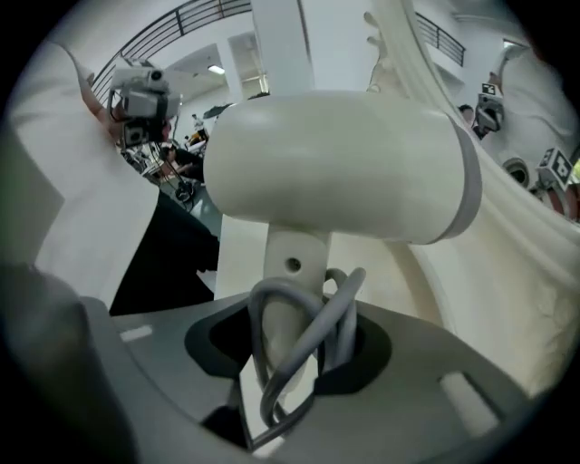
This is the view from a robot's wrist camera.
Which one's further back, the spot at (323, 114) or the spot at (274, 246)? the spot at (274, 246)
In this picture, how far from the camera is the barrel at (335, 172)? I'd estimate 52 millimetres.
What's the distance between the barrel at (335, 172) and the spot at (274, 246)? My estimate is 47 millimetres.
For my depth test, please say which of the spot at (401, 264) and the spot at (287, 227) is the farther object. That would be the spot at (401, 264).
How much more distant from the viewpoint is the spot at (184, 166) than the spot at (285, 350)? Looks like 1639 millimetres.
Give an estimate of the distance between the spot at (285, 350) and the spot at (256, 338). Estimated: 20 millimetres.
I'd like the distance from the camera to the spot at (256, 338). Close to 74 millimetres.
